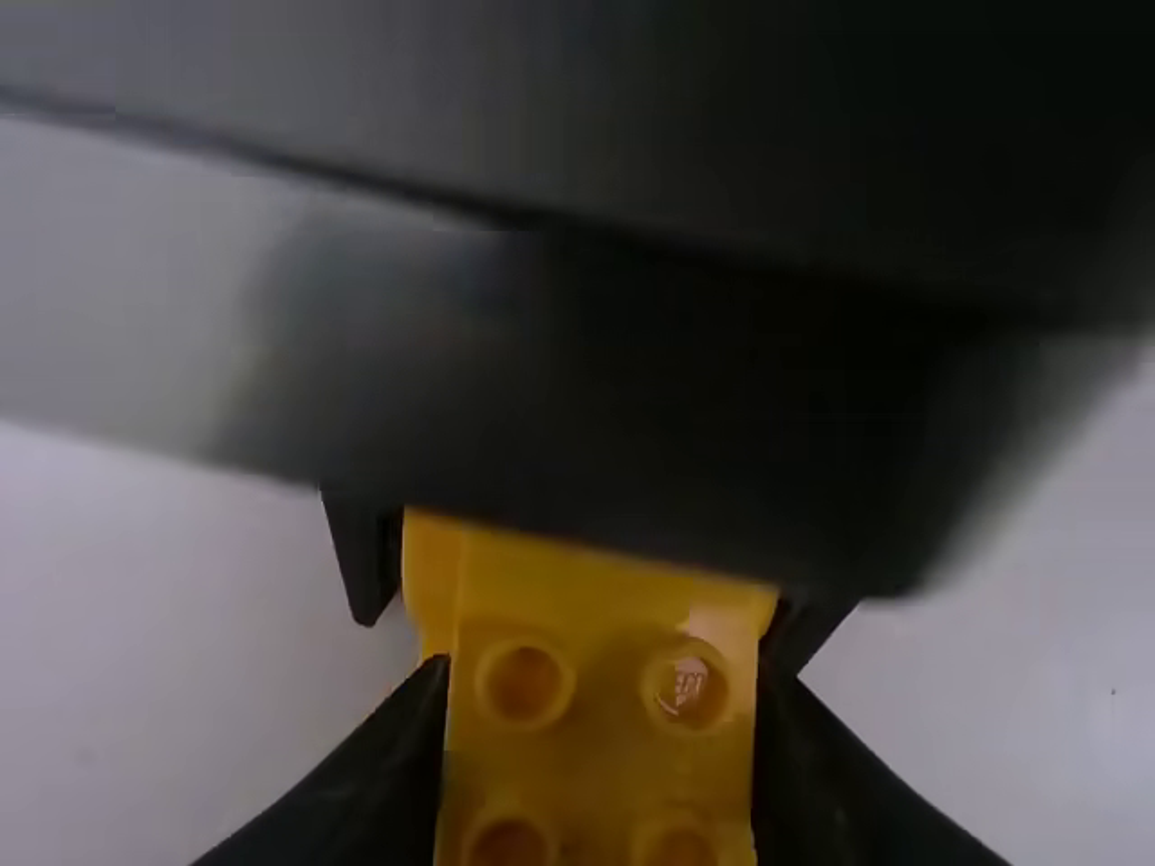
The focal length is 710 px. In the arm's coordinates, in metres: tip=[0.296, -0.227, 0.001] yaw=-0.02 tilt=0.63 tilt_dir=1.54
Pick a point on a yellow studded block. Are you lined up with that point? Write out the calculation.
Yellow studded block: at (605, 632)
Going straight down, the gripper lands at: (596, 695)
Gap right in the picture ≈ 0.001 m
Gap up in the picture ≈ 0.010 m
Picture right, in the arm's axes = (cos(yaw), sin(yaw)) = (cos(-0.02), sin(-0.02)) = (1.000, -0.020)
Picture up, in the arm's axes = (-sin(yaw), cos(yaw)) = (0.020, 1.000)
Move = gap right × picture right + gap up × picture up = 0.001 × (1.000, -0.020) + 0.010 × (0.020, 1.000) = (0.001, 0.010) m
Goal = tip + move = (0.296, -0.227) + (0.001, 0.010) = (0.297, -0.217) m
Length of the move = √(0.001² + 0.010²) = 0.010 m
Lined up (within 0.02 m)? 0.010 < 0.02, so yes
